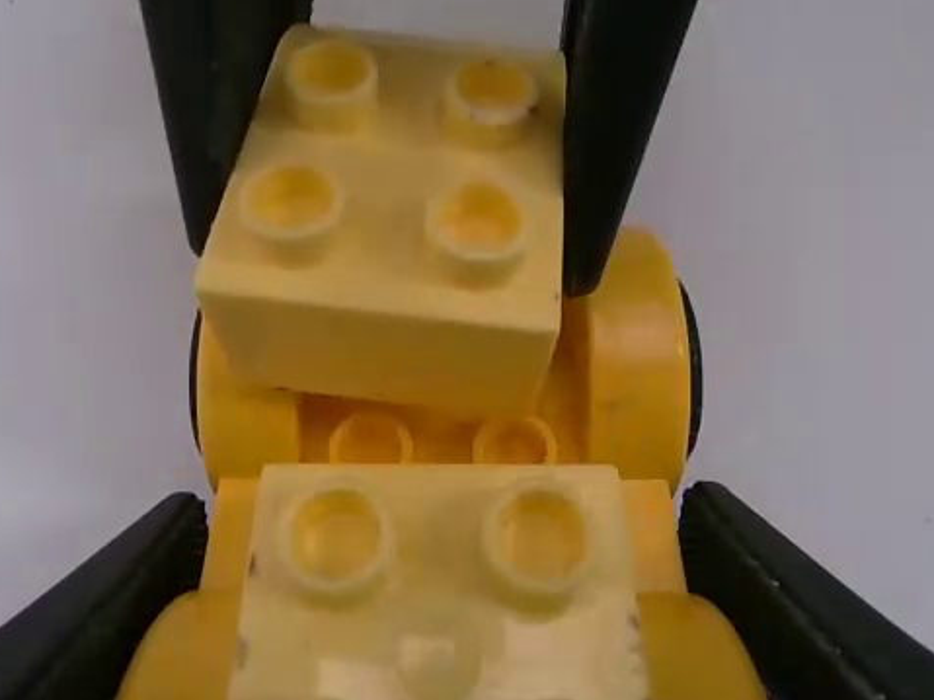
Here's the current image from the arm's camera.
Lining the jaws up with the pale block requires a translation of 1 cm to the left and 4 cm up.
To center the car on the tool axis, the gripper moves 2 cm to the right and 3 cm up.
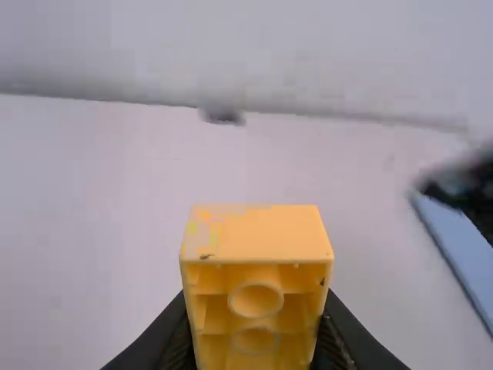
Lining the jaws up with the yellow block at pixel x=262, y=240 requires a translation of 0 cm to the right and 3 cm up.
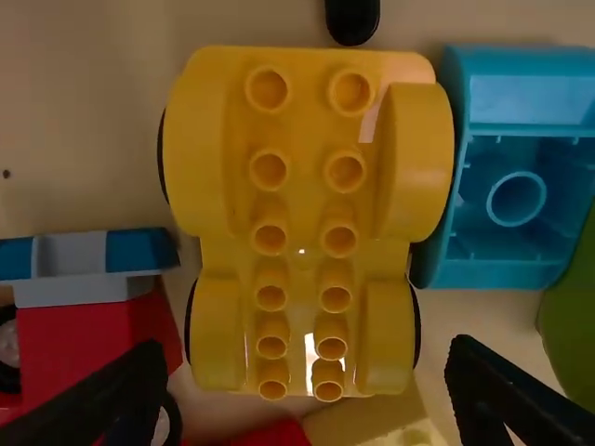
Lining the jaws up with the blue block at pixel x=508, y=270 requires a translation of 5 cm to the right and 2 cm up.
